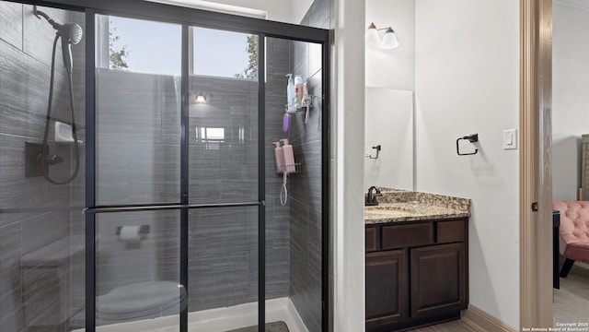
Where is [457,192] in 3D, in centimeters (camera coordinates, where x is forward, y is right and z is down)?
(233, 134, 22)

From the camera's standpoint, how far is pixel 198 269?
2033mm

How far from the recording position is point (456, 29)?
2.34 m

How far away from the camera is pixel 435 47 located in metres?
2.53

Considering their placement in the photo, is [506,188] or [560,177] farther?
[560,177]

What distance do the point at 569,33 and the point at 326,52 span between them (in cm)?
354

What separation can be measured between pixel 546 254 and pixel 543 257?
3 centimetres

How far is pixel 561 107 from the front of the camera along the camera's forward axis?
3268 millimetres

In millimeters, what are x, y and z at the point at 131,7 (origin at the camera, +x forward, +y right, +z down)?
(1344, -771, -745)

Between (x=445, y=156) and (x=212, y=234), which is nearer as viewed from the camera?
(x=212, y=234)

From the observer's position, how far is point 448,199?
2.40 meters

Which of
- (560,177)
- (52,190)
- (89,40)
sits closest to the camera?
(89,40)

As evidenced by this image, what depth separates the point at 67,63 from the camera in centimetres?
171

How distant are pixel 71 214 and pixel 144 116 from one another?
2.54 feet

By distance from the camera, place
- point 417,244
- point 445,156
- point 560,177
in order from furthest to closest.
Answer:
1. point 560,177
2. point 445,156
3. point 417,244

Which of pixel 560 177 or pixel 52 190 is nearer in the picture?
pixel 52 190

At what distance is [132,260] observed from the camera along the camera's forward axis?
6.17ft

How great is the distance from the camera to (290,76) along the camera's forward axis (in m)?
2.22

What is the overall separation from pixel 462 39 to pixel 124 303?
9.97 ft

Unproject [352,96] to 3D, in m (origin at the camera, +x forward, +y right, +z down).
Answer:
(1.52, 0.31, -0.37)

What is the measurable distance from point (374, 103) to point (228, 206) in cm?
164

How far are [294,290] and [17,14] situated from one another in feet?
7.82

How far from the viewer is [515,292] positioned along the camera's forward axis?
1830 mm
